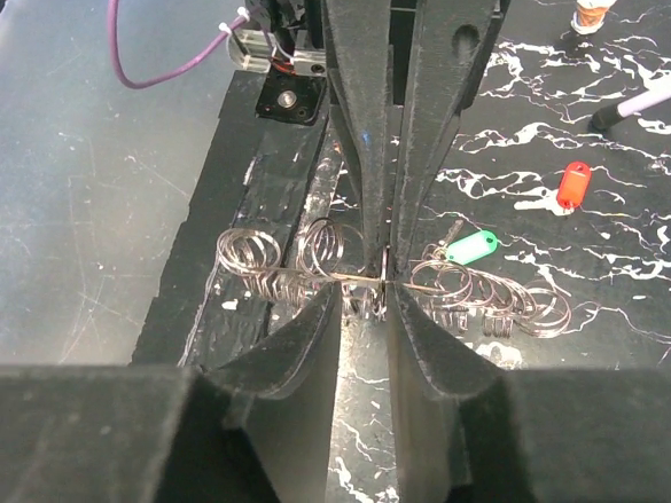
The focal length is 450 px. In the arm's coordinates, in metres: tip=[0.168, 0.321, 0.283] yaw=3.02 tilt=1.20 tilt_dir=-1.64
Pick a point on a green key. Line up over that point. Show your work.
Green key: pixel (480, 244)
Going straight down, the gripper lands at: (403, 352)
Error right in the picture ≈ 0.073 m
Error up in the picture ≈ 0.096 m
Picture right, in the arm's axes = (cos(yaw), sin(yaw)) = (cos(3.02), sin(3.02)) = (-0.993, 0.121)
Picture up, in the arm's axes = (-sin(yaw), cos(yaw)) = (-0.121, -0.993)
Move = error right * picture right + error up * picture up = 0.073 * (-0.993, 0.121) + 0.096 * (-0.121, -0.993) = (-0.084, -0.086) m
New position = tip + move = (0.168, 0.321) + (-0.084, -0.086) = (0.084, 0.235) m
Distance to move = sqrt((-0.084)^2 + (-0.086)^2) = 0.120 m
Lined up to begin with (within 0.02 m)? 0.120 >= 0.02, so no
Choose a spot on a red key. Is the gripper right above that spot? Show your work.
Red key: pixel (577, 177)
Going straight down, the gripper lands at: (403, 352)
Error right in the picture ≈ 0.167 m
Error up in the picture ≈ 0.157 m
Picture right, in the arm's axes = (cos(yaw), sin(yaw)) = (cos(3.02), sin(3.02)) = (-0.993, 0.121)
Picture up, in the arm's axes = (-sin(yaw), cos(yaw)) = (-0.121, -0.993)
Move = error right * picture right + error up * picture up = 0.167 * (-0.993, 0.121) + 0.157 * (-0.121, -0.993) = (-0.185, -0.136) m
New position = tip + move = (0.168, 0.321) + (-0.185, -0.136) = (-0.017, 0.185) m
Distance to move = sqrt((-0.185)^2 + (-0.136)^2) = 0.230 m
Lined up (within 0.02 m)? 0.230 >= 0.02, so no
